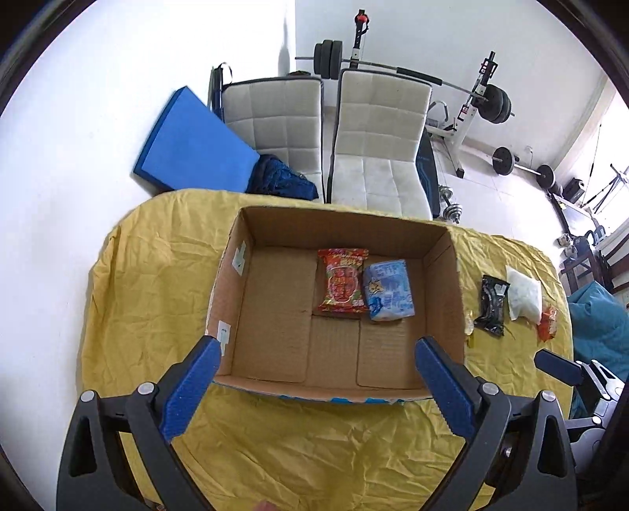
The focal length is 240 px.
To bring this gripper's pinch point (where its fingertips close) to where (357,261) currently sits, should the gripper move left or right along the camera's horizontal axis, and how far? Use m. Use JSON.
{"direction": "right", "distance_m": 0.064}

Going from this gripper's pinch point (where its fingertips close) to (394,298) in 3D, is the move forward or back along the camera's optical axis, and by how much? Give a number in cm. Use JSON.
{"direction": "forward", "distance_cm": 22.8}

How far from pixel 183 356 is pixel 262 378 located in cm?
14.6

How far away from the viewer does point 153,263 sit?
404 millimetres

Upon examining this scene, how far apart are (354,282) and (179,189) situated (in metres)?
0.520

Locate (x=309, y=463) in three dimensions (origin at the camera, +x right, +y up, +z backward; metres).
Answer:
(-0.016, -0.320, -0.283)

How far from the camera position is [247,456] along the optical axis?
278mm

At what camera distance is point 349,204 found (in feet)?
2.928

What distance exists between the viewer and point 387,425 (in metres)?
0.313

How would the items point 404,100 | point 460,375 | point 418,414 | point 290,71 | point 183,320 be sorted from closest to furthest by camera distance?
point 460,375 < point 418,414 < point 183,320 < point 404,100 < point 290,71

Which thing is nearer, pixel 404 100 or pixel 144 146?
pixel 144 146

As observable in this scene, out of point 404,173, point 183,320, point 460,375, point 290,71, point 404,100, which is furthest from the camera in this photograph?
point 290,71

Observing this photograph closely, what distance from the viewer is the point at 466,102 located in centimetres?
138.5

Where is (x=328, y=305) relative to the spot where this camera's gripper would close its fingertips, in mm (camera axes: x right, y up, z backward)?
(15, -31, -246)

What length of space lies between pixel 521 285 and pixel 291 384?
512 millimetres

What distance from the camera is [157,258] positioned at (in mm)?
411

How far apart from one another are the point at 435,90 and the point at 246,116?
1669mm

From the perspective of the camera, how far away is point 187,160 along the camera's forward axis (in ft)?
1.791

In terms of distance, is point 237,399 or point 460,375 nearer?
point 460,375

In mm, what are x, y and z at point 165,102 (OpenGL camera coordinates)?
(-426, 448, -438)

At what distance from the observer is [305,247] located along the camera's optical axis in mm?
431

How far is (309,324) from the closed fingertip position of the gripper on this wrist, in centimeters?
26.1

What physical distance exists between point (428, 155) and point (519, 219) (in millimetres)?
989

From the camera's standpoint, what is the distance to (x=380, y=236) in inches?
15.01

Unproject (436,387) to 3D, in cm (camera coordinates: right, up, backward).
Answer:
(4.9, -5.1, -8.1)

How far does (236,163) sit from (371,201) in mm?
535

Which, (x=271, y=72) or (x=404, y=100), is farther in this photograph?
(x=271, y=72)
